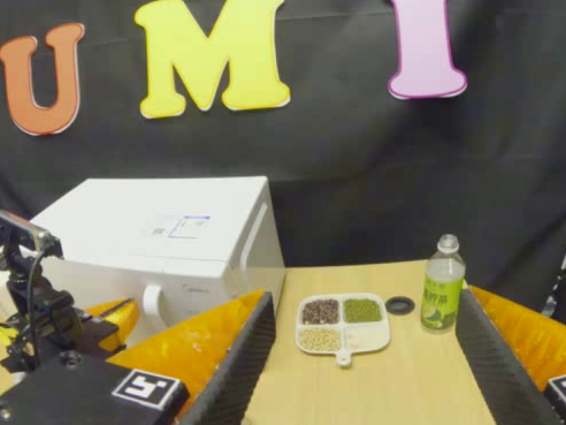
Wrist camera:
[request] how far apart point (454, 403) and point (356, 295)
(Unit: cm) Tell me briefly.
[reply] A straight line from point (454, 403) to point (356, 295) would be 33.3 cm long.
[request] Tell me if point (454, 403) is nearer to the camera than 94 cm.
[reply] yes
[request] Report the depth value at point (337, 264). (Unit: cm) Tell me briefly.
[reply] The distance from the camera to point (337, 264) is 97.4 cm.
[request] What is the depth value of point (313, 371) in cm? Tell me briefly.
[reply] The z-distance from the camera to point (313, 371) is 56.5 cm.
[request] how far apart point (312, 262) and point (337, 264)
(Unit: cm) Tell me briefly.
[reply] The 3D distance between point (312, 262) and point (337, 264) comes to 6.8 cm.
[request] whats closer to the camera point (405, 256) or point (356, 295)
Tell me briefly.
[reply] Of point (405, 256) and point (356, 295), the lower depth value goes to point (356, 295).
